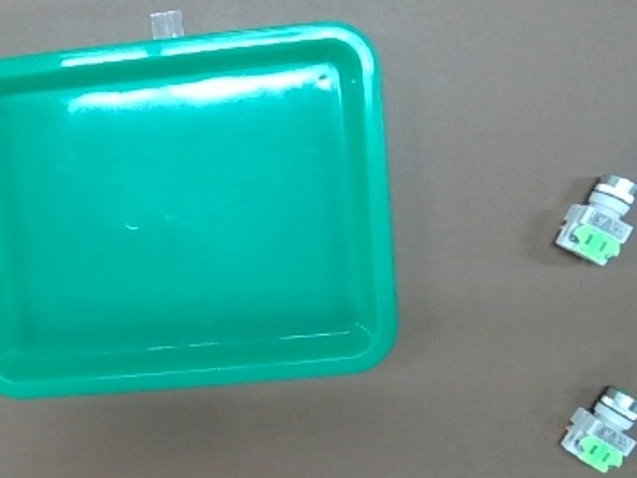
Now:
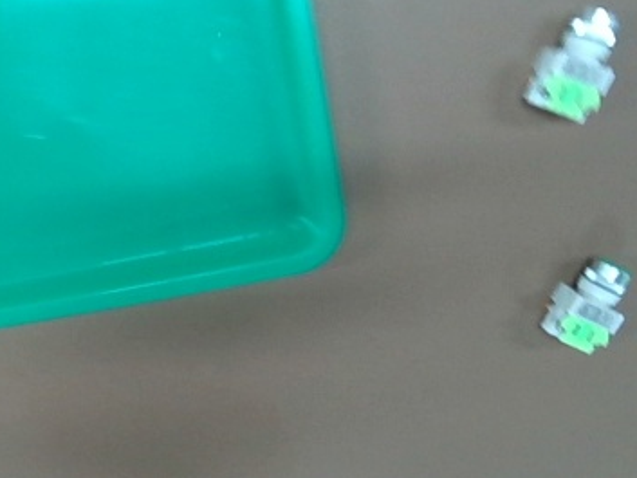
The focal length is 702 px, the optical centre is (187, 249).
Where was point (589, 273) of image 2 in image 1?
[605, 399]
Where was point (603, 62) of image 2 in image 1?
[623, 216]
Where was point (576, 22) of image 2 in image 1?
[601, 186]
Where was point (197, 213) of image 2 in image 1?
[263, 311]
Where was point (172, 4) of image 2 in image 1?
[264, 131]
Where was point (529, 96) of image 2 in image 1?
[559, 240]
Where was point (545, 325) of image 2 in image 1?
[565, 443]
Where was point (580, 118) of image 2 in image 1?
[601, 261]
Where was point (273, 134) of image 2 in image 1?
[338, 249]
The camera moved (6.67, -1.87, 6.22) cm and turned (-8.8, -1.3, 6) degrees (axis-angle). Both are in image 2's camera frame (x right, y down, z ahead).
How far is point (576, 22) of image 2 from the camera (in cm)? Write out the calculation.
Same point in image 1: (601, 186)
Lens distortion: small
Corrected for the turn = (601, 186) rotated by (8.8, 1.3, -6) degrees = (621, 27)
Disparity in x = 621 - 576 = 45 px
Pixels from centre = 621 - 187 = 434 px
Depth = (focal length * move right - pixels from centre * move ahead) / disparity = (702 * 6.67 - 434 * 6.22) / 45 = (4682.34 - 2699.48) / 45 = 1982.86 / 45 = 44.1 cm
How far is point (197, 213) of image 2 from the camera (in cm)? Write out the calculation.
Same point in image 1: (263, 311)
Lens distortion: small
Corrected for the turn = (263, 311) rotated by (8.8, 1.3, -6) degrees = (280, 194)
Disparity in x = 280 - 197 = 83 px
Pixels from centre = 280 - 187 = 93 px
Depth = (focal length * move right - pixels from centre * move ahead) / disparity = (702 * 6.67 - 93 * 6.22) / 83 = (4682.34 - 578.46) / 83 = 4103.88 / 83 = 49.4 cm
